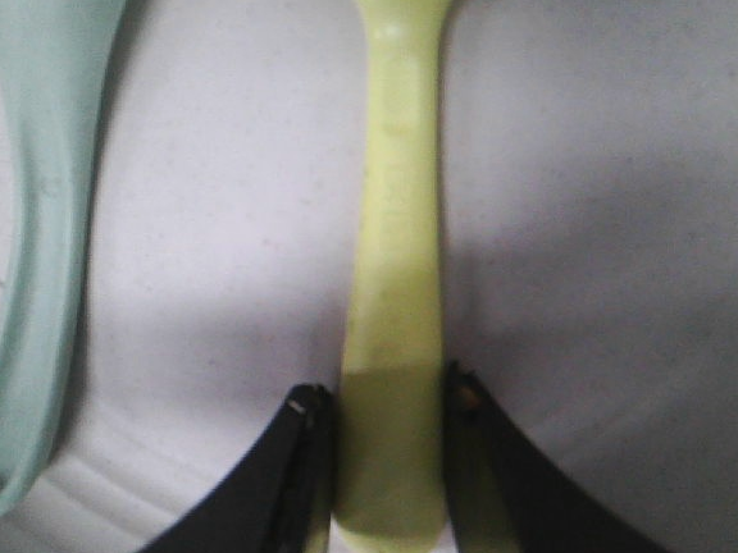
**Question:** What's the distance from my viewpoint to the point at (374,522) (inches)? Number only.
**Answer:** 4.4

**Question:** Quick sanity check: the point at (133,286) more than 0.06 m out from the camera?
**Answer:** Yes

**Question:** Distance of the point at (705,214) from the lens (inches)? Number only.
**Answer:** 4.3

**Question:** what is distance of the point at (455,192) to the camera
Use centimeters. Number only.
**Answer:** 11.4

